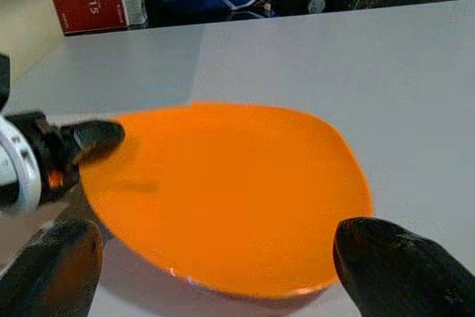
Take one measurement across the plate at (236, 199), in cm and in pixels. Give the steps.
True span ≈ 20.2 cm
Edge pixels: (82, 185), (372, 212)
Apparent span = √((372 − 82)² + (212 − 185)²) = 291 px
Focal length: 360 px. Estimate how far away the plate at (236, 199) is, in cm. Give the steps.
Distance from the camera = focal length × true span / apparent span = 360 × 20.2 / 291 = 25.0 cm
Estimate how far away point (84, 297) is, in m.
0.09
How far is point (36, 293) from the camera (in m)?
0.07
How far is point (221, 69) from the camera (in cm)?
50.8
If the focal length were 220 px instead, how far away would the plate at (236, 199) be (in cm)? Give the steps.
Distance from the camera = focal length × true span / apparent span = 220 × 20.2 / 291 = 15.3 cm
